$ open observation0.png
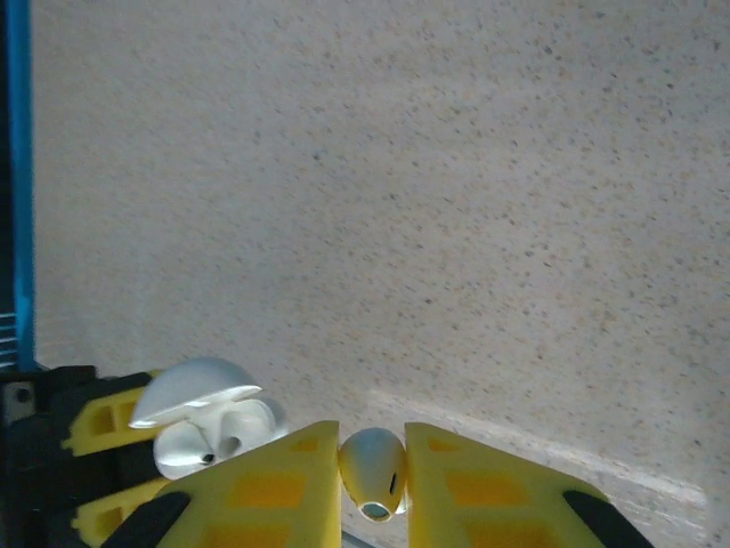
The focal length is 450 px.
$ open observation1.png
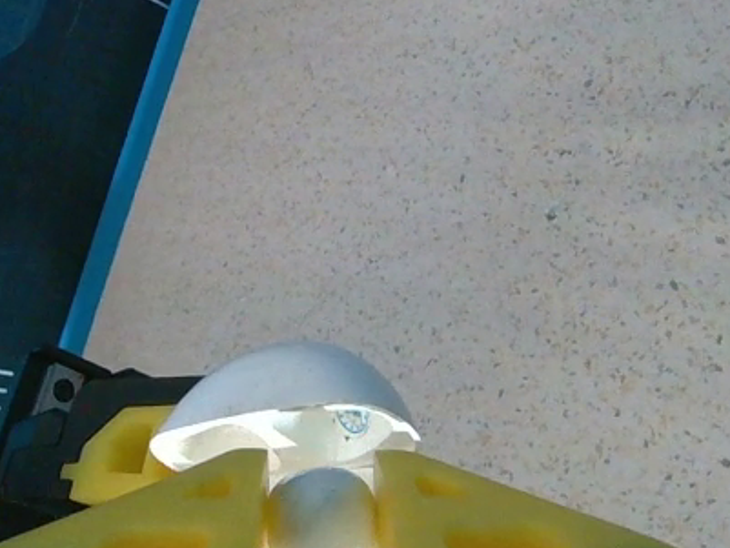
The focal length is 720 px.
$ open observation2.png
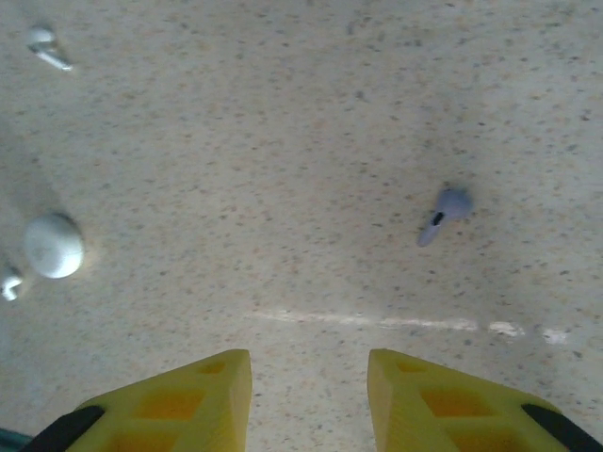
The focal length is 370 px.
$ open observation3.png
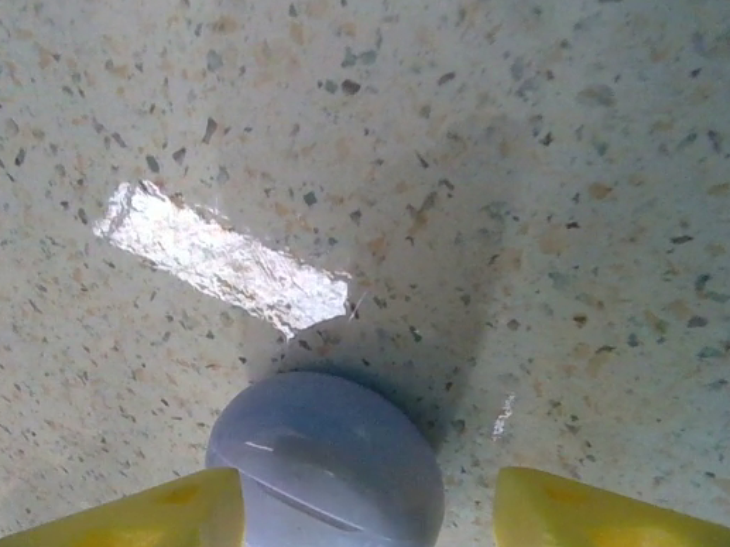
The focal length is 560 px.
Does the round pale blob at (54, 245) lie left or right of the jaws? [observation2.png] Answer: left
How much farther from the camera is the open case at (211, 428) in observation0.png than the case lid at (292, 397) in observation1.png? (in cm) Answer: 5.7
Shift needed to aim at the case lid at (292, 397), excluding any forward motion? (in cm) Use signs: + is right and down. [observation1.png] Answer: (-0.4, -0.4)
